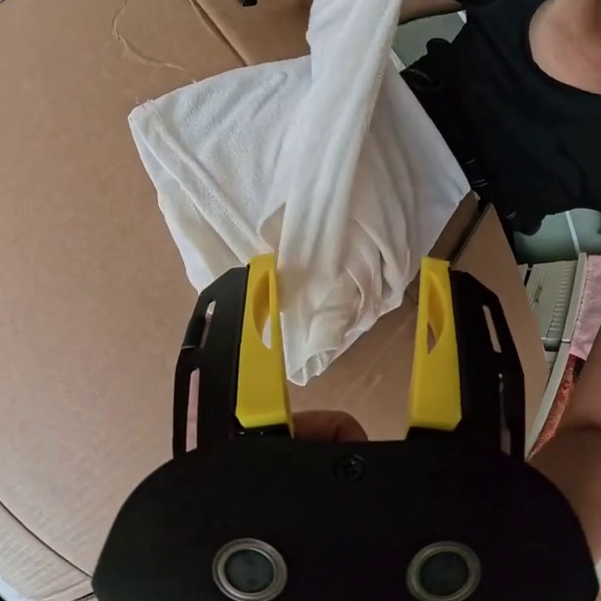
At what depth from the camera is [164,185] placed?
0.209 meters

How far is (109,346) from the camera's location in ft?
0.718

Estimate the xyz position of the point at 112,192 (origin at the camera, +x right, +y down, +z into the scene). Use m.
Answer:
(-0.177, -0.090, 0.209)

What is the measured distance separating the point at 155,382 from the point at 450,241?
1.368ft

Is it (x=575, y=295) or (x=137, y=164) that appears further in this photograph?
(x=575, y=295)

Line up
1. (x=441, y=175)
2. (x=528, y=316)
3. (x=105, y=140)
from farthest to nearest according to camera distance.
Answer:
(x=528, y=316), (x=441, y=175), (x=105, y=140)

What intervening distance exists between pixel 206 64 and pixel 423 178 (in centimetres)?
32.2

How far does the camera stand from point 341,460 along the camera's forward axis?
0.054 m

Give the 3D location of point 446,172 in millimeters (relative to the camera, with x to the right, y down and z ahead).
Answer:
(227, -197, 356)

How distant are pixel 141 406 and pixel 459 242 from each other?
1.523 feet

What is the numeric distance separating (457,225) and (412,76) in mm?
362

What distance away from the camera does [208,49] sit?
0.734 feet

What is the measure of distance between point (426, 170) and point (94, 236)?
0.417m

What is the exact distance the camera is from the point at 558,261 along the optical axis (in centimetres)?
116.9

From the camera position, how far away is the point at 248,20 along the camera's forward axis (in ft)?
0.770

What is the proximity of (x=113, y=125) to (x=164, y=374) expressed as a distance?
241 mm

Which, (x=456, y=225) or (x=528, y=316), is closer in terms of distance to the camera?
(x=456, y=225)

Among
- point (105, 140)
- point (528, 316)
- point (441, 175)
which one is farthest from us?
point (528, 316)

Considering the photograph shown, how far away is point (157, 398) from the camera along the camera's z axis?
236 mm

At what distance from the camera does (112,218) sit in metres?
0.212

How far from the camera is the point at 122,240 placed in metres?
0.217

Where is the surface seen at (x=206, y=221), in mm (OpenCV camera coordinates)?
(-81, -64, 220)

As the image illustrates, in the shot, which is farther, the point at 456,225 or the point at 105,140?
the point at 456,225
